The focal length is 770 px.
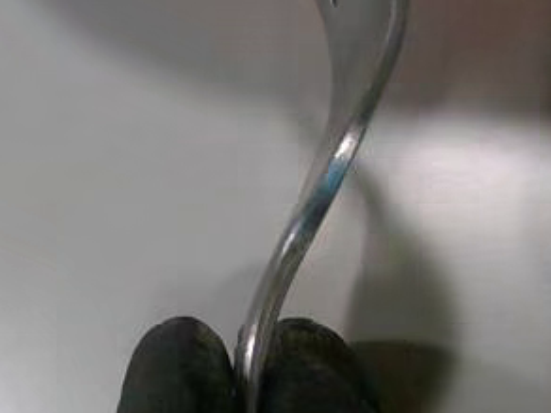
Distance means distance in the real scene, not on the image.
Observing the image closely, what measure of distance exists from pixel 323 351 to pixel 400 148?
0.131ft

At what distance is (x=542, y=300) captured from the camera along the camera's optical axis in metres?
0.103

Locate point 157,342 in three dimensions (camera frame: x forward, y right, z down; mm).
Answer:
(85, -13, 15)

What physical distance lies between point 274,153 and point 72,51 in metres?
0.048

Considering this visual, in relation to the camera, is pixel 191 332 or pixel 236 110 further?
pixel 236 110

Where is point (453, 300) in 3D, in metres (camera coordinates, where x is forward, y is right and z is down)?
(0.106, 0.024, 0.013)

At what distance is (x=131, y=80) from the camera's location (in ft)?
0.428

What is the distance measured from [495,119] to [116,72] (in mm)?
62

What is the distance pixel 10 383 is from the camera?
120 millimetres

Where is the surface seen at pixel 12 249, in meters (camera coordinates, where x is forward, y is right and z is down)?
(0.128, -0.046, 0.007)

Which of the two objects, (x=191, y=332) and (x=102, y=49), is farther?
(x=102, y=49)

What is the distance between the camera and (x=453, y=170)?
11.1 centimetres

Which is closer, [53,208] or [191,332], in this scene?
[191,332]

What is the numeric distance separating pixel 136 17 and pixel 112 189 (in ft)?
0.101

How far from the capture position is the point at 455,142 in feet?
0.367

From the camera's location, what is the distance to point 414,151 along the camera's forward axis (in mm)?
113

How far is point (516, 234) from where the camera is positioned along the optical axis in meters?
0.106

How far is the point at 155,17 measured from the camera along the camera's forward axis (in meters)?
0.132

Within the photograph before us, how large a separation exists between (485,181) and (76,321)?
0.213 feet

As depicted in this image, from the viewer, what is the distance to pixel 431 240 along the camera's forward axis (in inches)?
4.28
